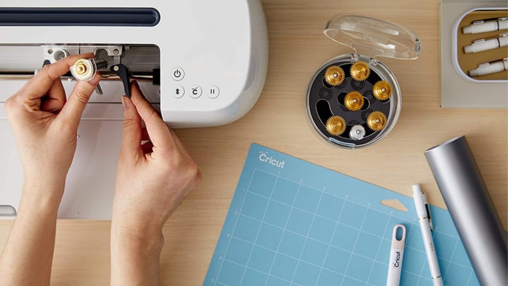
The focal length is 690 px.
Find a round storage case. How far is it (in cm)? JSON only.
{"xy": [358, 81], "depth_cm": 70.3}
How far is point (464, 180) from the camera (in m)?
0.692
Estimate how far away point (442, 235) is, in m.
0.721
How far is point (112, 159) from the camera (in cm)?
68.0
